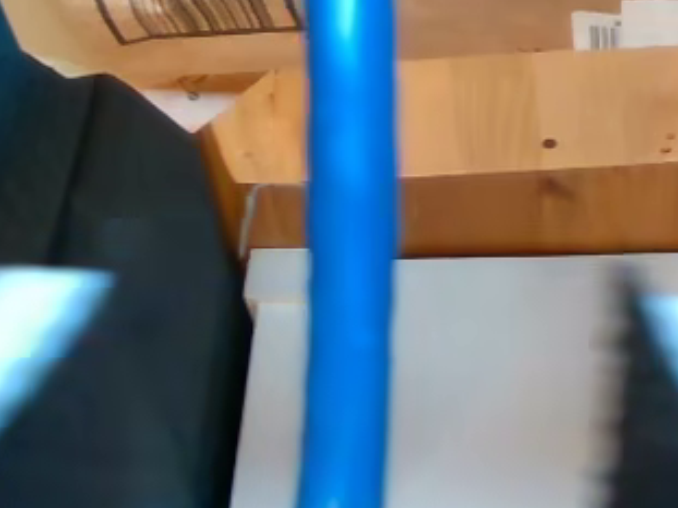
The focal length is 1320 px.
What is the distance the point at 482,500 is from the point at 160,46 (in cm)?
137.9

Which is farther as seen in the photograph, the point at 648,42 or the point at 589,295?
the point at 589,295

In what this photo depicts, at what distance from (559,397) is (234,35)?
145.2 centimetres

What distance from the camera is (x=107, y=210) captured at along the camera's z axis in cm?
130.5

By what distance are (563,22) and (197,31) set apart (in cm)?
13.3

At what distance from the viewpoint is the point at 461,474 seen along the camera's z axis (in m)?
1.828

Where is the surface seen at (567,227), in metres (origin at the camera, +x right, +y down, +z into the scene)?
(0.348, -0.040, 2.009)

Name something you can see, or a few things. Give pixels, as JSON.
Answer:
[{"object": "cable", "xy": [341, 127]}]

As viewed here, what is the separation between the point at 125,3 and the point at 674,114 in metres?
0.298

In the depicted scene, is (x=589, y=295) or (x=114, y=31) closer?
(x=114, y=31)

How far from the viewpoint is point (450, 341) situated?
1980mm

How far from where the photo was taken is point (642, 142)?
2.220 feet

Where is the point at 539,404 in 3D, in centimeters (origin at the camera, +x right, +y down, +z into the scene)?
(28.5, 21.4, 187.2)

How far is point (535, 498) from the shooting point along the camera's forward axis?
1.774 metres

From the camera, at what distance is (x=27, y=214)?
112.8 centimetres

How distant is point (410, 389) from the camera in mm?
1940

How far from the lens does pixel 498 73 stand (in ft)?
2.149

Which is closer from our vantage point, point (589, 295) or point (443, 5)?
point (443, 5)
